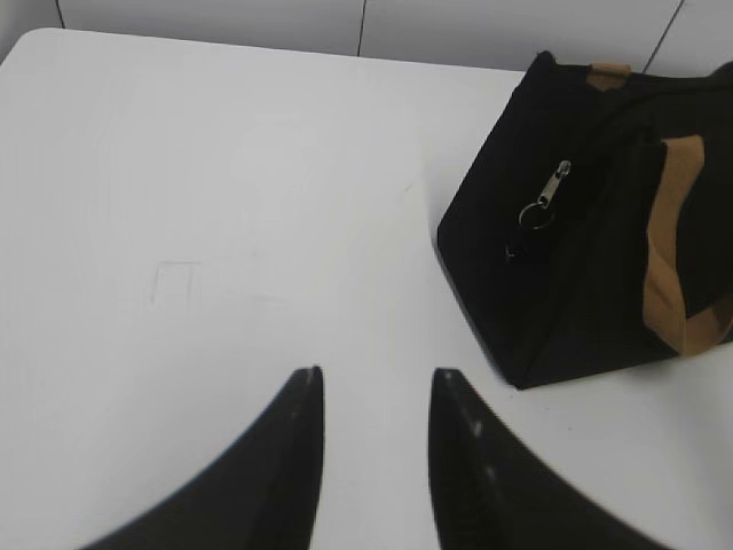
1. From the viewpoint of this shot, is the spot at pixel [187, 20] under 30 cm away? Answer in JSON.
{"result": false}
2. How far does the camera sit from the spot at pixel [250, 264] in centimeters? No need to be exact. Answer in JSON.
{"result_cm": 46}
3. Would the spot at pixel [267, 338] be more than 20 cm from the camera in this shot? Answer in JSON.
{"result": true}
